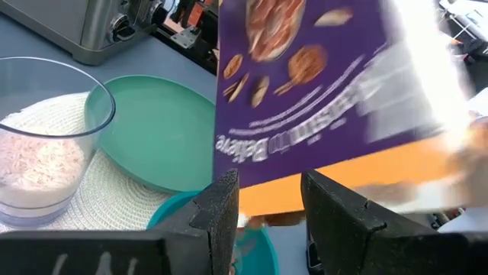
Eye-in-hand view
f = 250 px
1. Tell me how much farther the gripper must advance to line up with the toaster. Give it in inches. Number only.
13.5
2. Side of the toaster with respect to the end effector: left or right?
left
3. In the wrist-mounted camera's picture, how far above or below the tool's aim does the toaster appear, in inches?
up by 3.6
